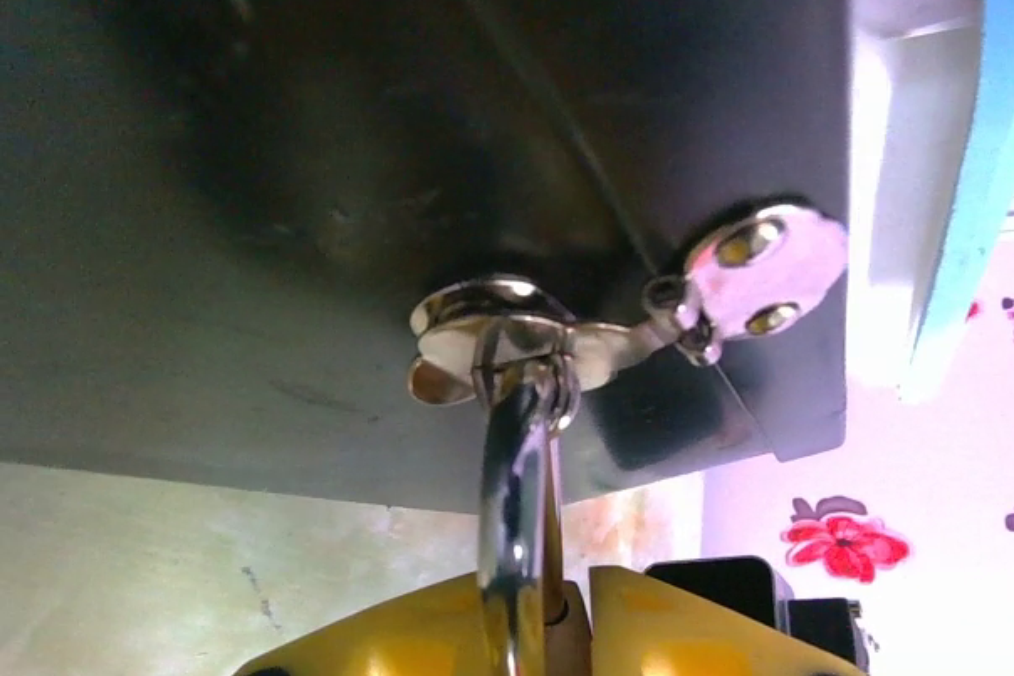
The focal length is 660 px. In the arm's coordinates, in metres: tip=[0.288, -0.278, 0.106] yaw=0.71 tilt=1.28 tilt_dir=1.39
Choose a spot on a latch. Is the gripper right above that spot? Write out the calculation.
Latch: at (504, 327)
Spot straight below the gripper: (119, 526)
Error right in the picture ≈ -0.026 m, ignoring height (the point only appears right of the landing spot because of the viewpoint)
Error up in the picture ≈ 0.029 m
Picture right, in the arm's axes = (cos(yaw), sin(yaw)) = (cos(0.71), sin(0.71)) = (0.758, 0.652)
Picture up, in the arm's axes = (-sin(yaw), cos(yaw)) = (-0.652, 0.758)
Move = error right × picture right + error up × picture up = -0.026 × (0.758, 0.652) + 0.029 × (-0.652, 0.758) = (-0.039, 0.005) m
Target = tip + move = (0.288, -0.278) + (-0.039, 0.005) = (0.249, -0.273) m
Length of the move = √((-0.039)² + 0.005²) = 0.039 m
Lined up (within 0.02 m)? 0.039 ≥ 0.02, so no
